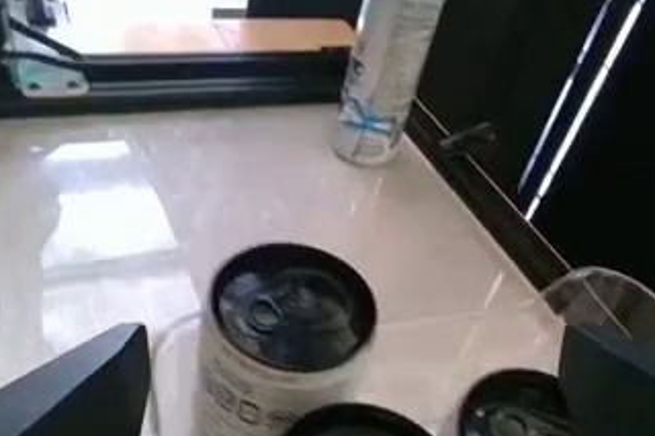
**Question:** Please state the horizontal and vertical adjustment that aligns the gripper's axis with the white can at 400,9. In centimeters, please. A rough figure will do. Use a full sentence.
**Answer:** The alignment correction needed for the white can at 400,9 in the gripper's own frame is 6 cm right and 4 cm up.

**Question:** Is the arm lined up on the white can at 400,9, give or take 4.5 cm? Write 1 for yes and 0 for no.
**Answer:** 0

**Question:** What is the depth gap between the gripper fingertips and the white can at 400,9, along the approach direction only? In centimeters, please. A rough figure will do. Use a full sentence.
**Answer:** Along the tool axis, the white can at 400,9 sits beyond the tool tip by 41 cm.

